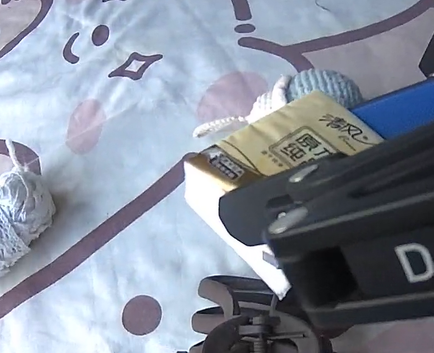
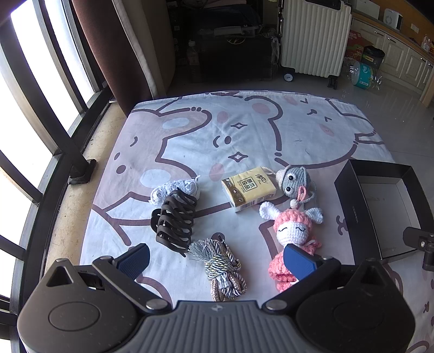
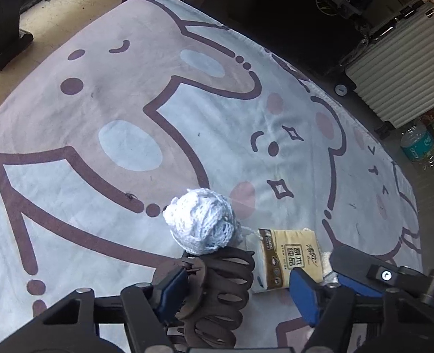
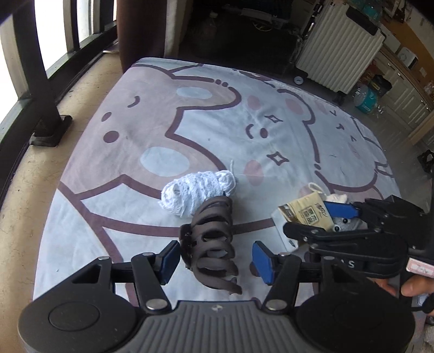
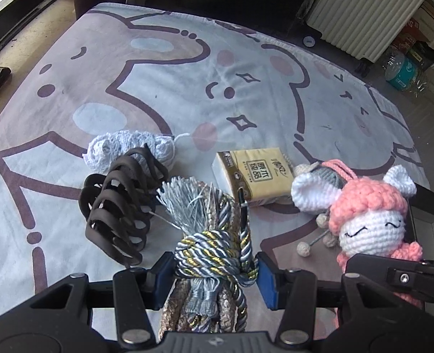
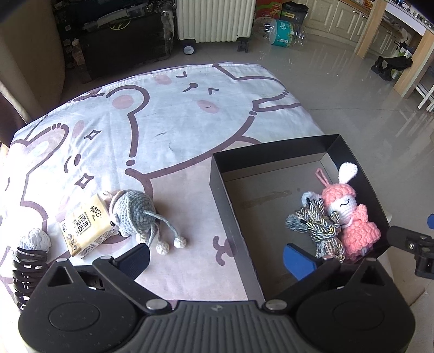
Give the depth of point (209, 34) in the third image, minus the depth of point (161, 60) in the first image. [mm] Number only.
92
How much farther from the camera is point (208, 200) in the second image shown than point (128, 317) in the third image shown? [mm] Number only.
268
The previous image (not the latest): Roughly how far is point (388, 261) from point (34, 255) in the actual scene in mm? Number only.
260
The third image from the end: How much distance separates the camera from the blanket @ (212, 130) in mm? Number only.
293
